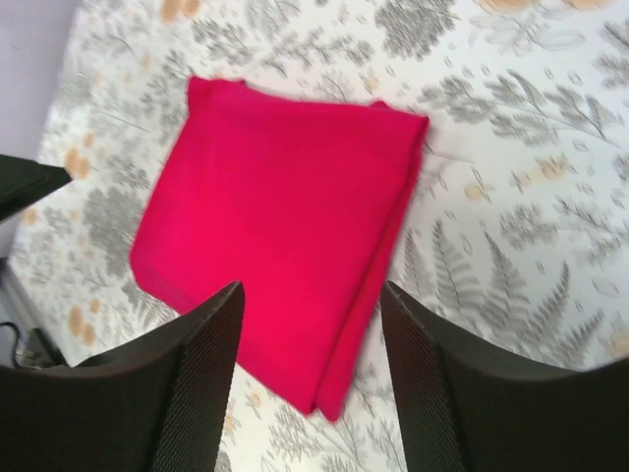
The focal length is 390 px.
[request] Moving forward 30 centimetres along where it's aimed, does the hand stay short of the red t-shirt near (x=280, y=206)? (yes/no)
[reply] no
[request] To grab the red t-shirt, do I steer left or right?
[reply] left
